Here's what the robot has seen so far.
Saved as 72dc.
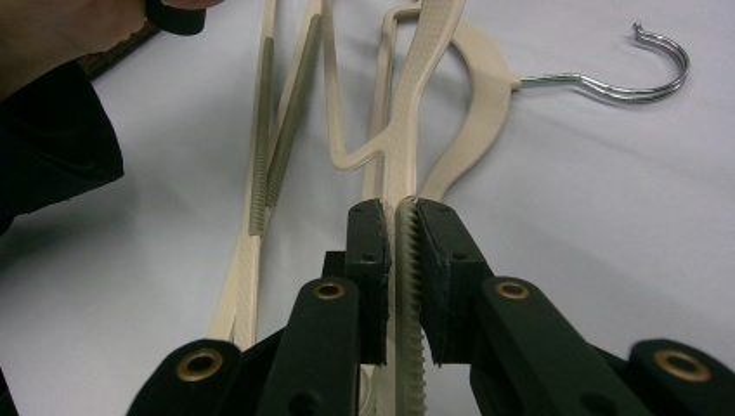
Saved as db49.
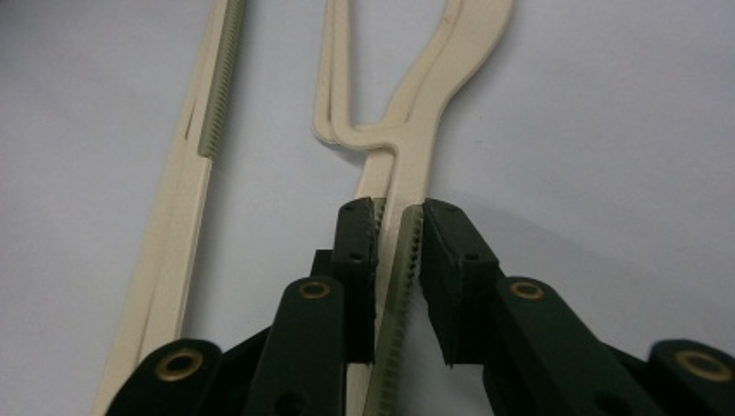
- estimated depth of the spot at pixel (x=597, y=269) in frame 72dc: 14.5 cm
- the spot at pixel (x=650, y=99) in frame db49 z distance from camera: 11.6 cm
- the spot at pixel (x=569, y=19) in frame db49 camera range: 13.3 cm
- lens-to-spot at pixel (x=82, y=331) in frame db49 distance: 13.0 cm
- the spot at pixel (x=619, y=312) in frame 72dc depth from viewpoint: 13.6 cm
